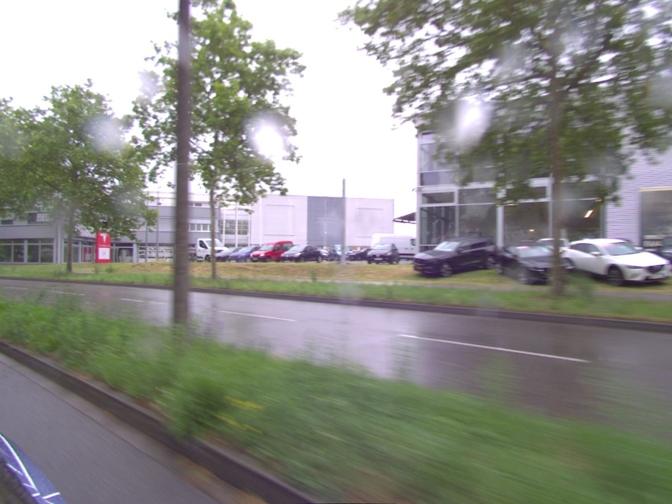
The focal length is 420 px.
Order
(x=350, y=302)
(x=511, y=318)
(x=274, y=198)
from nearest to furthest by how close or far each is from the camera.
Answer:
(x=511, y=318) < (x=350, y=302) < (x=274, y=198)

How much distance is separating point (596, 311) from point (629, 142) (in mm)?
6997

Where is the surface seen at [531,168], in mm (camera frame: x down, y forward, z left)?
(-2670, 13566, -6452)

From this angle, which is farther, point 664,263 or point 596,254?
point 596,254

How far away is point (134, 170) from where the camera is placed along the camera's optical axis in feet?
94.0

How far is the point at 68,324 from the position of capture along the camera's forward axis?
7.98 metres

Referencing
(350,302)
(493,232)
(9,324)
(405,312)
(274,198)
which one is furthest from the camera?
(274,198)

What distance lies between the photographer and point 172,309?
1229 cm

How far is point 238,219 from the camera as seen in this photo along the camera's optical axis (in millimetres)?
66281

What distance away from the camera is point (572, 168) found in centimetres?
1429

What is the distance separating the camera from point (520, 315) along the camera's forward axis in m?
9.23

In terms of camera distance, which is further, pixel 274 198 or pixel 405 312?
pixel 274 198

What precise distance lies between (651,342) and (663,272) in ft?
27.2

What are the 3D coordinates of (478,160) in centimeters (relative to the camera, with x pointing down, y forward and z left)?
(-338, 1570, -541)

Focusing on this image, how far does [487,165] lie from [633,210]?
13251mm

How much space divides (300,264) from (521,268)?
587 inches

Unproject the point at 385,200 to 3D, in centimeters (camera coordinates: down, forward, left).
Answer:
(-803, 6745, -805)

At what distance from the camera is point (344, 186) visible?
2669 cm

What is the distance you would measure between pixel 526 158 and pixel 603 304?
7341 mm

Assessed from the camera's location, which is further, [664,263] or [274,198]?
[274,198]

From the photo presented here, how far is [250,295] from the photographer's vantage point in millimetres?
15471

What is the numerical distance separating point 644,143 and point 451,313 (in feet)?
27.0

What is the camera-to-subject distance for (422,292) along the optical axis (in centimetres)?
1320
